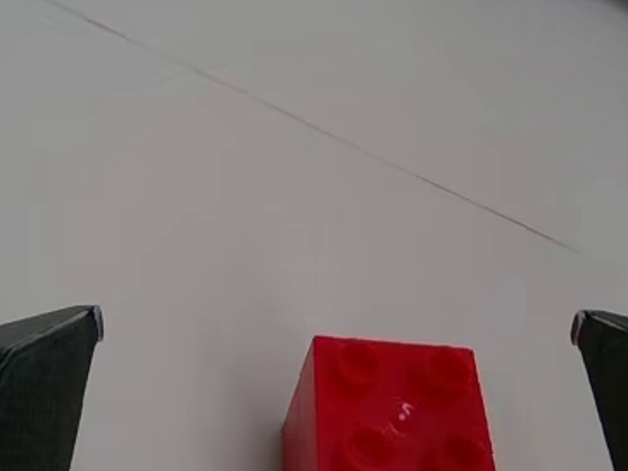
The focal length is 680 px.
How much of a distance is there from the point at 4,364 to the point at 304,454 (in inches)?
2.45

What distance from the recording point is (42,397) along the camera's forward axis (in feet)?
0.25

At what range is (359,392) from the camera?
11.7 centimetres

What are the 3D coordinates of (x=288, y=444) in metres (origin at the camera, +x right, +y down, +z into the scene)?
(-0.005, 0.041, 0.132)

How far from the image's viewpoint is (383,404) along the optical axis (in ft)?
0.38

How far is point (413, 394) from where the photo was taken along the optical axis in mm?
118

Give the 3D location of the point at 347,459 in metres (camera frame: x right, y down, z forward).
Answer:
(0.005, 0.035, 0.105)

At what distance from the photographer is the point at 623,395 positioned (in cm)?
8.8

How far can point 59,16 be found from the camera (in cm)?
22.9

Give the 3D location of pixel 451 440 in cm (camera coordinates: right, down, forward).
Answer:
(2.3, 3.4, 11.2)

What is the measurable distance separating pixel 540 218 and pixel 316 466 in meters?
0.13

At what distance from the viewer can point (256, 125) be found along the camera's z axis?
0.21 m

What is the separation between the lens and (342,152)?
0.21 metres

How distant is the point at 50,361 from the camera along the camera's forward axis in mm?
80
